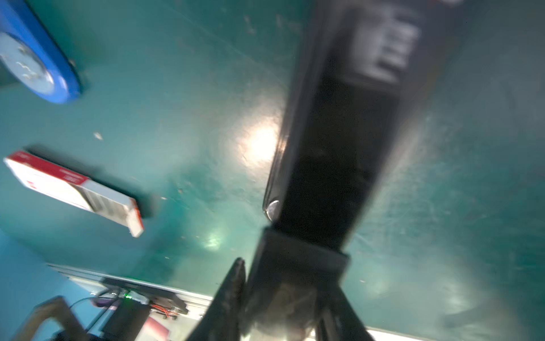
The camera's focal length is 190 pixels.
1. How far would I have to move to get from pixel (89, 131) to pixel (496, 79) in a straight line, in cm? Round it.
22 centimetres.
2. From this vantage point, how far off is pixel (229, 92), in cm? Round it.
9 centimetres.
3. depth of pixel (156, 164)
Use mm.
140 millimetres.
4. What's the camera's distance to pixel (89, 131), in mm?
138 millimetres.
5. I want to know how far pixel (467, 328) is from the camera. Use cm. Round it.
16 centimetres.
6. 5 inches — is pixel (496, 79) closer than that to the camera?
Yes.
